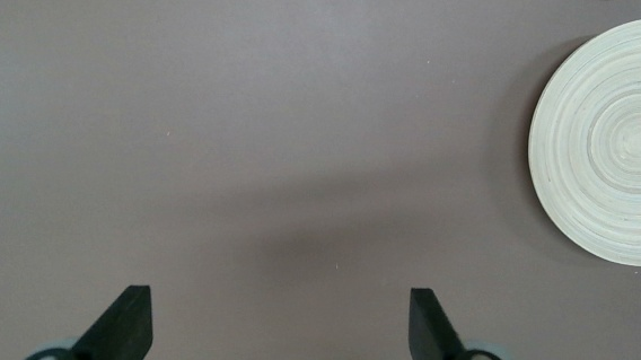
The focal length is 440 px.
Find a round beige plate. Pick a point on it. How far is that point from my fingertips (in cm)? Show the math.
Where the fingertips would meet: pixel (283, 296), depth ≈ 16.4 cm
Round beige plate: pixel (598, 131), depth ≈ 53.2 cm
Ahead = object depth − fingertip depth = 53.2 − 16.4 = 36.8 cm
Right of the fingertips ≈ 36.3 cm
Down from the fingertips ≈ -6.2 cm
Distance = √(ahead² + right² + down²) = √(36.8² + 36.3² + (-6.2)²) = 52.1 cm
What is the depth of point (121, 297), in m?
0.14
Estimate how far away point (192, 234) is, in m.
0.58
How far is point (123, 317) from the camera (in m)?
0.13
